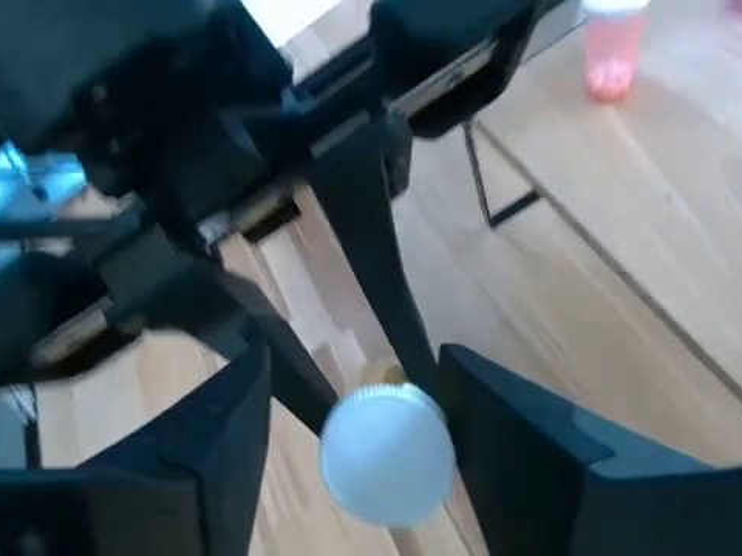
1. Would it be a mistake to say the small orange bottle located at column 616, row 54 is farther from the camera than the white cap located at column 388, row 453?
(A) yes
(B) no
B
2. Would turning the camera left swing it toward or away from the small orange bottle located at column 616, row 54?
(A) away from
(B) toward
A
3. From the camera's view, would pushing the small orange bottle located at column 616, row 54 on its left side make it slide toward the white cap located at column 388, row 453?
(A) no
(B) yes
A
